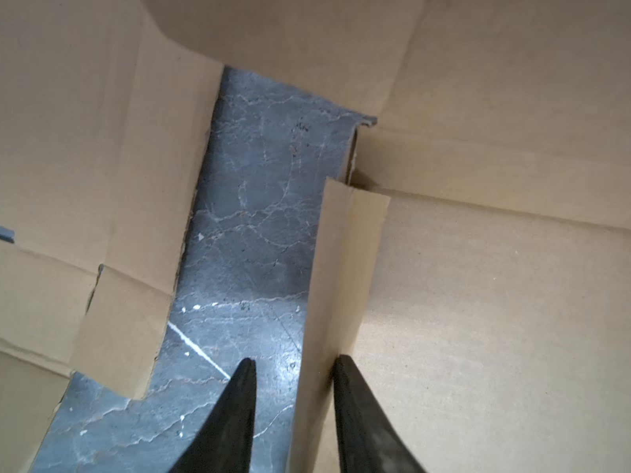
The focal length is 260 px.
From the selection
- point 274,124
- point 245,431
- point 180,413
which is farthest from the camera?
point 180,413

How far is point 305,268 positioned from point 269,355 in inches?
1.85

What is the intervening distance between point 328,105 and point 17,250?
7.07 inches

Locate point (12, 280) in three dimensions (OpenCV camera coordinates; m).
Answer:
(-0.167, 0.023, 0.133)

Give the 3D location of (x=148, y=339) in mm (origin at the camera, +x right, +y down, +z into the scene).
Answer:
(-81, 46, 123)

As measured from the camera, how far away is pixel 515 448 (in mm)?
137

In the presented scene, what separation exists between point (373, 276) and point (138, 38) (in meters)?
0.153

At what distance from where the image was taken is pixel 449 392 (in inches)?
5.28

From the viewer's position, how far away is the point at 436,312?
129 mm

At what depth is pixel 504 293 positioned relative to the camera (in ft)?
0.418

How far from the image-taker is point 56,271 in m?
0.132

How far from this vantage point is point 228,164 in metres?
0.123

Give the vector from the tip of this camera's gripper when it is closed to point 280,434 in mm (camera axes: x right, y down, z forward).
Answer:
(-10, 50, 46)

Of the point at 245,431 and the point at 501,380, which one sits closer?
the point at 245,431

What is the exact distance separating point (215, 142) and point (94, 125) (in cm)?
6.3

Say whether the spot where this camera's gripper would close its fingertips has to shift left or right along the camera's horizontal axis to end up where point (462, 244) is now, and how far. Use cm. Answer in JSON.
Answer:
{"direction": "right", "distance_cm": 7.4}

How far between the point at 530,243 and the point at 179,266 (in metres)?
0.159

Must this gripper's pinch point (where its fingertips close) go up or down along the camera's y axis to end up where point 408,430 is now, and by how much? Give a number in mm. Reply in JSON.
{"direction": "down", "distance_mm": 41}

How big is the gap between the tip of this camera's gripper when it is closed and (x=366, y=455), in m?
0.043

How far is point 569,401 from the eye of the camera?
0.437 ft

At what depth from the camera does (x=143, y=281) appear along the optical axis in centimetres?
12.5

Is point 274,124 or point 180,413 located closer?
point 274,124

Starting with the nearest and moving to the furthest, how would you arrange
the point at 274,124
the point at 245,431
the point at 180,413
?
1. the point at 245,431
2. the point at 274,124
3. the point at 180,413

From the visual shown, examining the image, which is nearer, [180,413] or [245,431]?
[245,431]

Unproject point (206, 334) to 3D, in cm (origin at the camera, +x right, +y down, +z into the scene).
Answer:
(-5.7, 4.8, 13.5)

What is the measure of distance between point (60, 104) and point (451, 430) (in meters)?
0.244

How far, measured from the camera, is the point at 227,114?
0.392ft
